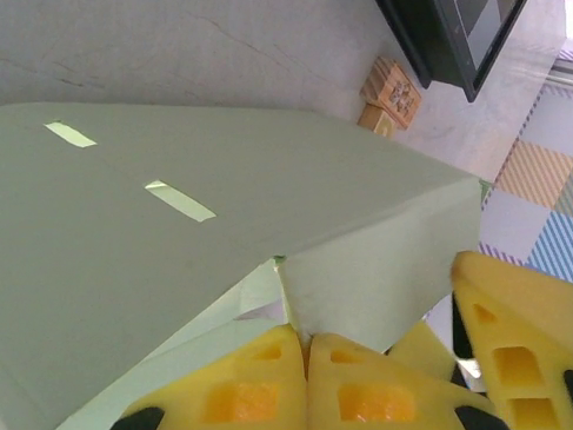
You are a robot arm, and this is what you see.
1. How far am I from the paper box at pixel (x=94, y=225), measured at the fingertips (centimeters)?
About 5.4 centimeters.
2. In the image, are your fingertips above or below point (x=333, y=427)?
In the image, the fingertips are above point (x=333, y=427).
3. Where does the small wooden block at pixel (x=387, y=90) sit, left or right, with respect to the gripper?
Should be right.
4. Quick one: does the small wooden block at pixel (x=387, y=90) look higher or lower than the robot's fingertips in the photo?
In the photo, the small wooden block at pixel (x=387, y=90) appears higher than the robot's fingertips.
